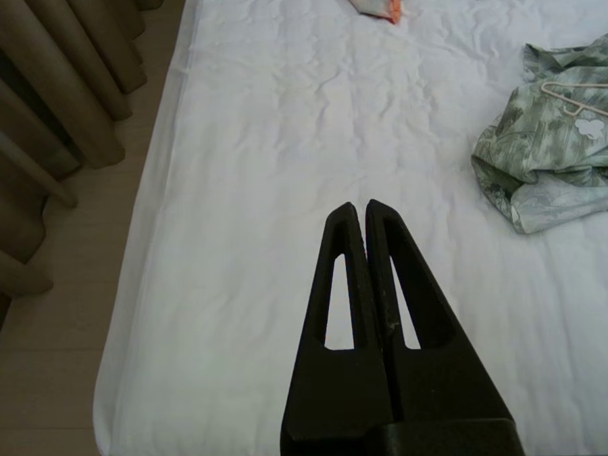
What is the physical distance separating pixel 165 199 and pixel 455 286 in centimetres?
44.4

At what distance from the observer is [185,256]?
2.055 feet

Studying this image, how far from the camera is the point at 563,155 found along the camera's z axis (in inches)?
23.22

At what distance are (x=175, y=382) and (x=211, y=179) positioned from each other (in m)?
0.31

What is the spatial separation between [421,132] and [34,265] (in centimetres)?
133.5

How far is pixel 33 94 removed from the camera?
1.37m

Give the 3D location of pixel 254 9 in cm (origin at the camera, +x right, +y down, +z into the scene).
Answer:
(-10.3, -45.5, 92.3)

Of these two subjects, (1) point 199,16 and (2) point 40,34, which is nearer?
(1) point 199,16

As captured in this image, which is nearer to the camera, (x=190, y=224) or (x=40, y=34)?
(x=190, y=224)

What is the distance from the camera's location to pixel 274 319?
56.6 cm

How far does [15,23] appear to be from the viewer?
1.18 meters

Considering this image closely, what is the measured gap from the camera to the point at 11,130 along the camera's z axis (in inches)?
53.01

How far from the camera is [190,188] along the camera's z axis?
69.1cm

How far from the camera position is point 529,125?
61.2 centimetres

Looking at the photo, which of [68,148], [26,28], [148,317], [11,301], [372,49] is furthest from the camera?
[68,148]

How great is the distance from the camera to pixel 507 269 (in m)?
0.57

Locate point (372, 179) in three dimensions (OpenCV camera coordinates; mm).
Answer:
(105, -75, 669)

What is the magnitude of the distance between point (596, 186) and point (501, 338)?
27.6cm

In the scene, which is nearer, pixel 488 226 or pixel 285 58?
pixel 488 226

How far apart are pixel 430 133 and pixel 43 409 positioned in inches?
47.65

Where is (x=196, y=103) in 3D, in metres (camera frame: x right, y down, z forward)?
(-0.195, -0.228, 0.811)

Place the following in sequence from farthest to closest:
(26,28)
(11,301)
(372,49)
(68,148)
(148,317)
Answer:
(68,148)
(11,301)
(26,28)
(372,49)
(148,317)

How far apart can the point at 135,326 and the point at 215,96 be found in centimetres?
44.2
